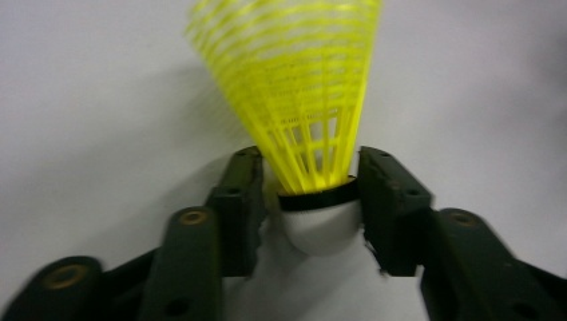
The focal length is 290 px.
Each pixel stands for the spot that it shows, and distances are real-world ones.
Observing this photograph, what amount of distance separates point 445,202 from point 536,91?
0.306ft

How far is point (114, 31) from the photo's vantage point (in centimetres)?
12.0

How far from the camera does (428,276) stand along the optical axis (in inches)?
2.62

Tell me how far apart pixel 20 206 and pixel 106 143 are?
0.104ft

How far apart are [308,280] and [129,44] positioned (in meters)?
0.117

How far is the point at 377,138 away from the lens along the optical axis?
0.129 meters

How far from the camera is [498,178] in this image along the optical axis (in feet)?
0.442

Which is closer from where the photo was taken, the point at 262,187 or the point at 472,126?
the point at 262,187

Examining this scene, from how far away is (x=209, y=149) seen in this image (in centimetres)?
11.2

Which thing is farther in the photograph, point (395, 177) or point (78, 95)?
point (78, 95)

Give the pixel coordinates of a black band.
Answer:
(317, 197)

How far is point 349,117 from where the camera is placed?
0.260ft

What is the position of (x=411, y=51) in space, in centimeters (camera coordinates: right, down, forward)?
(6.6, -5.7, 14.9)

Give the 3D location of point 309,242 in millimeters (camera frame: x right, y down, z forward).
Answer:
(7, 23, 83)

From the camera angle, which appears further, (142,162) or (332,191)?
(142,162)

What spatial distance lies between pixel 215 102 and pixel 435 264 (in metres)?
0.095

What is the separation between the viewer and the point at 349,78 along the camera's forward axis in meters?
0.076

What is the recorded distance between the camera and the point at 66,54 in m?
0.112
